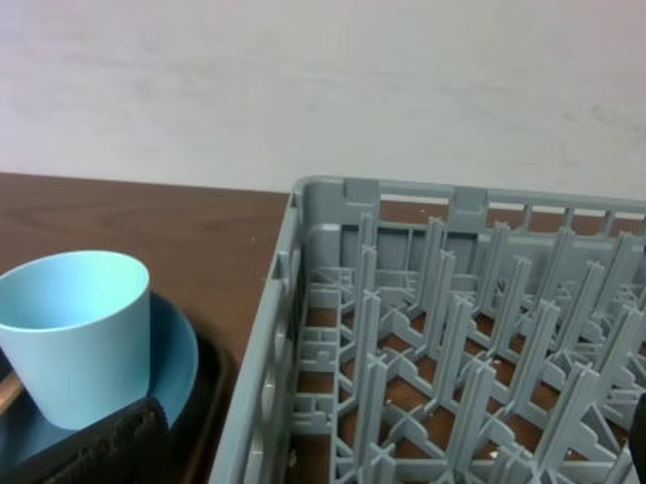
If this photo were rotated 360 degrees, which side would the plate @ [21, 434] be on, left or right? left
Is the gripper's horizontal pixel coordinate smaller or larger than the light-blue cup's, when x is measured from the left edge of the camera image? larger
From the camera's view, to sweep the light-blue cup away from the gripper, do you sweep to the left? yes
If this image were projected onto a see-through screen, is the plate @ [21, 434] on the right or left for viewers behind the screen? right
